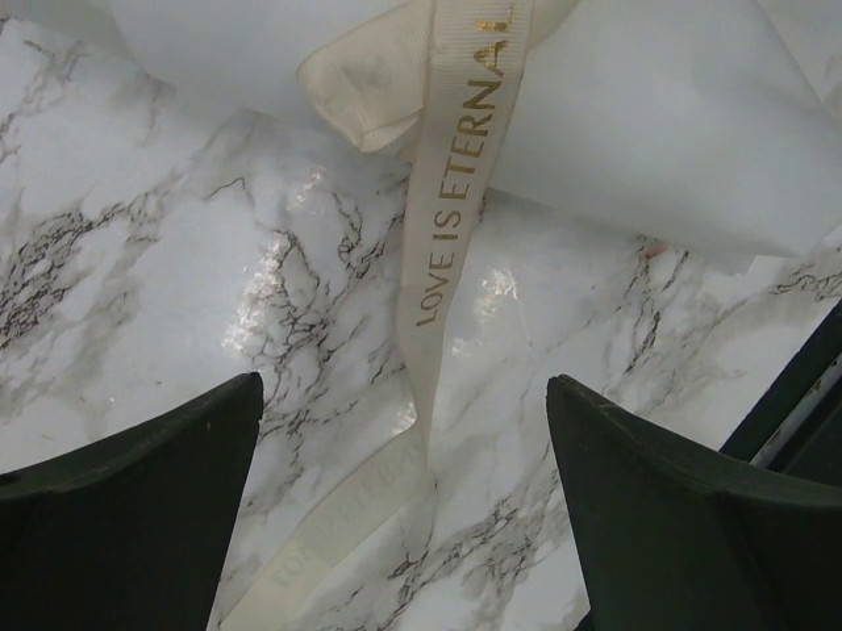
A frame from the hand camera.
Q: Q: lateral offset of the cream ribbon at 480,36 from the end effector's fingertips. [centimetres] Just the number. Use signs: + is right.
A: 2.1
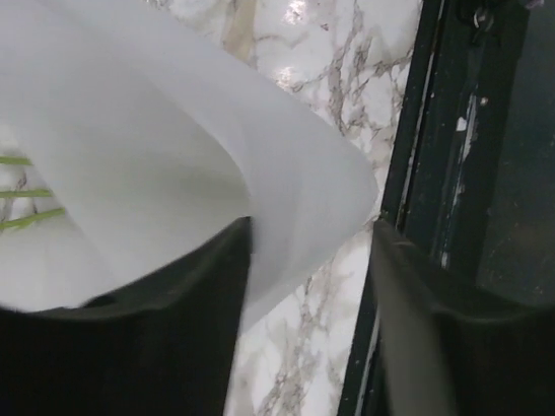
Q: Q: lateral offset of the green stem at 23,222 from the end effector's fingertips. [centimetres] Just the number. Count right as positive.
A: -22.7
